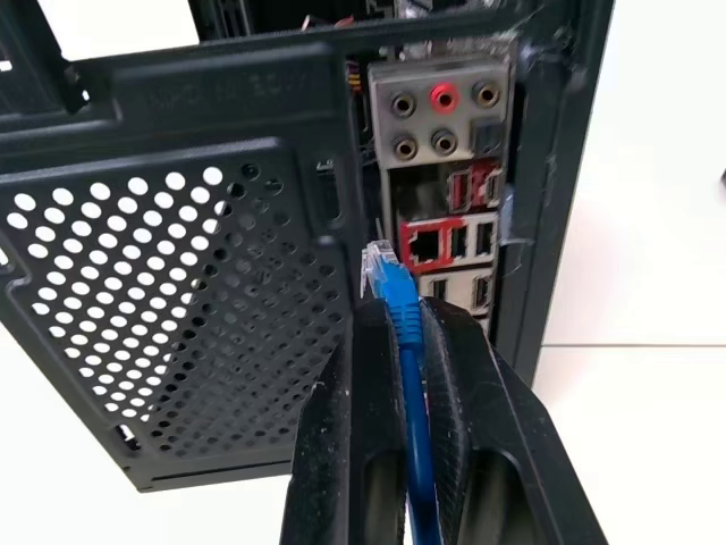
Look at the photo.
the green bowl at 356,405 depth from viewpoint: not in the image
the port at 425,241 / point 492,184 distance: 2.8 cm
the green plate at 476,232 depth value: no green plate in view
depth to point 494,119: 12.8 cm
